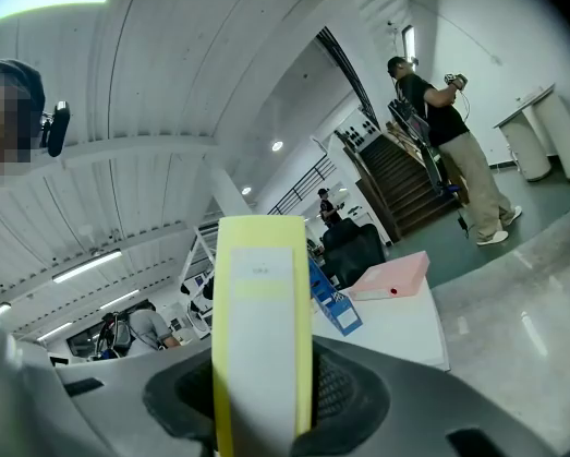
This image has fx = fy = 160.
Is the surface at (x=410, y=166) less than 6 m away from where the picture was taken? Yes or no?
Answer:
yes
How far is the surface at (x=120, y=242) from where the picture was taken?
Answer:
2.0 m
What's the distance to the surface at (x=279, y=172) from the camera position?
Answer:
8.0 m
Is the surface at (x=209, y=216) further away from the camera than the surface at (x=385, y=333)? Yes or no?
Answer:
yes
Let me know the depth of the surface at (x=179, y=271).
Answer:
4.5 m
